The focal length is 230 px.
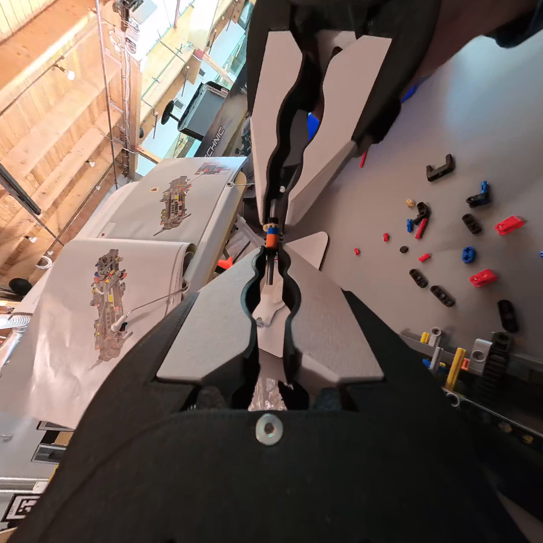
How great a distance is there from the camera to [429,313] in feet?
0.675

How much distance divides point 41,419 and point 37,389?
0.111 ft

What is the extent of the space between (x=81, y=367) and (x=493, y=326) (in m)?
0.399

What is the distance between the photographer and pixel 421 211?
250 millimetres

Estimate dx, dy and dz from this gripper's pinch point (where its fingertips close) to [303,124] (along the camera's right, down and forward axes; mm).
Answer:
(22, -86, 6)

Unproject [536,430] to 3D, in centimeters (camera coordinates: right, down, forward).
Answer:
(14.8, 8.9, 12.7)

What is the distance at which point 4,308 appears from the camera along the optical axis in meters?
4.206

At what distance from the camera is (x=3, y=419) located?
4.835 metres

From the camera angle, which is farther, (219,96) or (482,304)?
(219,96)

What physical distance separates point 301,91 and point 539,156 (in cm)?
21.5

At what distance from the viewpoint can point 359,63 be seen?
0.107m

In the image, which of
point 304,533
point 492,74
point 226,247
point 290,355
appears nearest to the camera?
point 304,533

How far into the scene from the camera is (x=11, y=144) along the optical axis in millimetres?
3368

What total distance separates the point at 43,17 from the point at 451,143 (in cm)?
499.4

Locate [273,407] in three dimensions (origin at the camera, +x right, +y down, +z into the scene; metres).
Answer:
(0.003, 0.181, 0.303)

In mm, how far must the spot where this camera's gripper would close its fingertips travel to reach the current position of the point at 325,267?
226

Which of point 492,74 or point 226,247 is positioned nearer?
point 492,74

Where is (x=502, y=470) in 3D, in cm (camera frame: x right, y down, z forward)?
(12.9, 11.1, 12.7)

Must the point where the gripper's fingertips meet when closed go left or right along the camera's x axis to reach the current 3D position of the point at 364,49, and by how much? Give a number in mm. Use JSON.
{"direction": "right", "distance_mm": 42}

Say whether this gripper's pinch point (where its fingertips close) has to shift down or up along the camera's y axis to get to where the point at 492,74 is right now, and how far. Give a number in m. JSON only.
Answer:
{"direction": "up", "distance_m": 0.214}

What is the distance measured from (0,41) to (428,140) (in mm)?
4627

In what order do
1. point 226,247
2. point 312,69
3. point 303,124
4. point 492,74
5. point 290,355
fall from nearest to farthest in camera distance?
1. point 290,355
2. point 312,69
3. point 303,124
4. point 492,74
5. point 226,247

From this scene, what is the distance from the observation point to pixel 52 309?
0.291 m

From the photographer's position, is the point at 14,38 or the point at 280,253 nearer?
the point at 280,253

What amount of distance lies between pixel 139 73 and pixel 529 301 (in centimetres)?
649.5

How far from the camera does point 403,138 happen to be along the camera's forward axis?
1.130 feet

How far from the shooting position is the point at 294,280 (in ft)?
0.331
